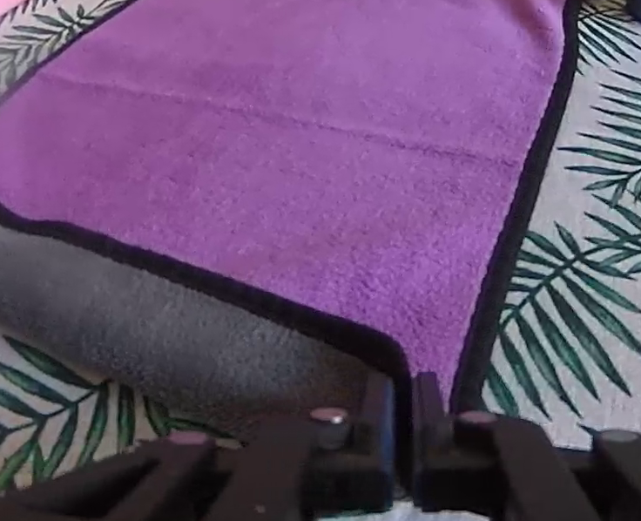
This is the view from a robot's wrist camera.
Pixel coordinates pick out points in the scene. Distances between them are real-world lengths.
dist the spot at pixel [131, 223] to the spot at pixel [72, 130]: 84 mm
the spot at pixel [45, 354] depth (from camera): 212 mm
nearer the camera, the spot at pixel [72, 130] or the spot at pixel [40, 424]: The spot at pixel [40, 424]
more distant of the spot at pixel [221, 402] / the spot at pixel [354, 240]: The spot at pixel [354, 240]
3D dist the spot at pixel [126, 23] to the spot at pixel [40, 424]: 263 mm
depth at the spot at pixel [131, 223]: 246 mm
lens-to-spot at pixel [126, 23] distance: 364 mm
